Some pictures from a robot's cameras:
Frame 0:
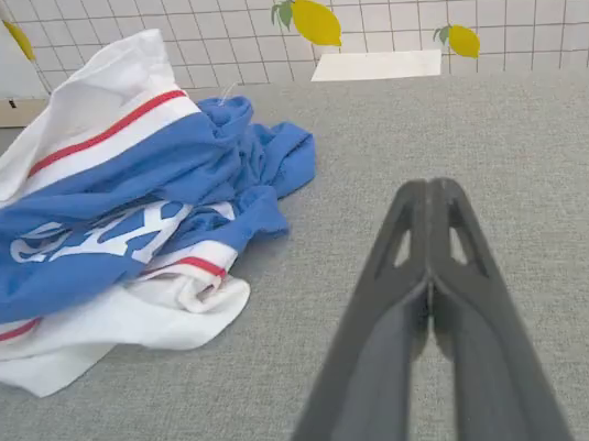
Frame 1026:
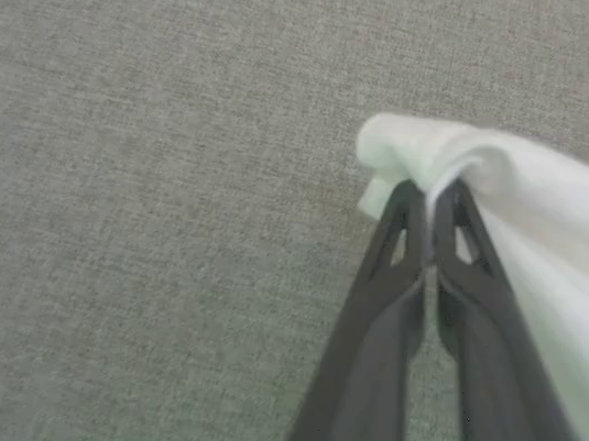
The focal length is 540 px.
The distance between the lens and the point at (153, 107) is 15.9 cm.
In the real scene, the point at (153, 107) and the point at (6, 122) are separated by 3.8 cm, point to point.
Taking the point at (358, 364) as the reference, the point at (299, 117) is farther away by 8.9 cm.
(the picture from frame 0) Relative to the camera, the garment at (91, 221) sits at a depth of 28.6 cm.
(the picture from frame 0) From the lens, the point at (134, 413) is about 25.4 cm away.
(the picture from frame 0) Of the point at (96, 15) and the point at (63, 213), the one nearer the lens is the point at (63, 213).
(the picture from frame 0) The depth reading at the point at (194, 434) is 23.9 cm.
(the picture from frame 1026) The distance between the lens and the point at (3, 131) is 15.7 cm.
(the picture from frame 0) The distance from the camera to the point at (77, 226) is 28.7 cm.
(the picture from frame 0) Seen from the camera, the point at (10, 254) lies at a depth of 26.9 cm.
